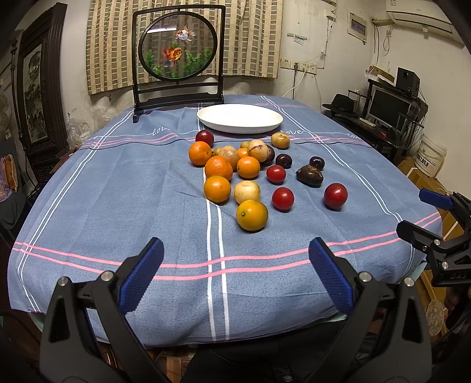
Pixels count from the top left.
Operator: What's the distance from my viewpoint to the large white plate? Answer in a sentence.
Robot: That's 55.2 cm.
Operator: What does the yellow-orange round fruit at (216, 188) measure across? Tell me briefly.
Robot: Maybe 3.7 cm.
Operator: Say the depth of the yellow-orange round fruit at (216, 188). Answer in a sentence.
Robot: The depth is 24.0 cm.
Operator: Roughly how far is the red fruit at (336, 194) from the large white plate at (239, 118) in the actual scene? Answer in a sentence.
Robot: My estimate is 41.3 cm.
